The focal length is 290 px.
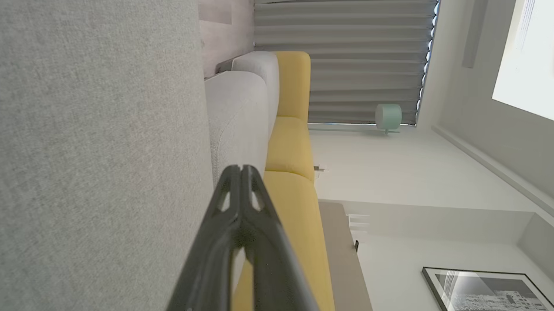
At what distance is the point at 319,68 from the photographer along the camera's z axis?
139.58 inches

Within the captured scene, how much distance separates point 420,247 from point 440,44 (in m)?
2.425

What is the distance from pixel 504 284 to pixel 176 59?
220.7 centimetres

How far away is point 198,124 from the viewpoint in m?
0.332

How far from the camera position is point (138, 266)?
0.652ft

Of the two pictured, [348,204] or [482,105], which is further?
[482,105]

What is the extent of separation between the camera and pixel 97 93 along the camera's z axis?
5.88 inches

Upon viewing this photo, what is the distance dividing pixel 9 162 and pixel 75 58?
0.063 meters

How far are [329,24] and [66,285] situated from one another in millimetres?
3661

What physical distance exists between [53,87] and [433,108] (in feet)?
13.407

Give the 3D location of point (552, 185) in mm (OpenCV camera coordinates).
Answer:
(1919, 213, 2173)

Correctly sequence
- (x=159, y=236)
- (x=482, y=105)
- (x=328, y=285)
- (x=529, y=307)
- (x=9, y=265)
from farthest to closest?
1. (x=482, y=105)
2. (x=529, y=307)
3. (x=328, y=285)
4. (x=159, y=236)
5. (x=9, y=265)

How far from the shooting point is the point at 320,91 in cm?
365.3

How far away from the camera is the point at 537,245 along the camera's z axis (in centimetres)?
198.4

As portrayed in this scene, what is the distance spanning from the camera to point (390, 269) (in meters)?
1.879

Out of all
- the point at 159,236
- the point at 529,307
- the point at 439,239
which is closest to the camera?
the point at 159,236

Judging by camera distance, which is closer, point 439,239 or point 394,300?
point 394,300

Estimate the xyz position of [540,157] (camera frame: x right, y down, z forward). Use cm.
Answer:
(193.9, 1.7, 229.4)

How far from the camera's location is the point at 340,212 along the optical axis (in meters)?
1.963

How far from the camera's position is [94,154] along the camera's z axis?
0.148m

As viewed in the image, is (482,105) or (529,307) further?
(482,105)

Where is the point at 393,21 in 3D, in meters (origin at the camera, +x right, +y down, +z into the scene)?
(1.294, -1.503, 3.342)

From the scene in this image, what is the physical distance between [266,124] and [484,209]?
1.651 m
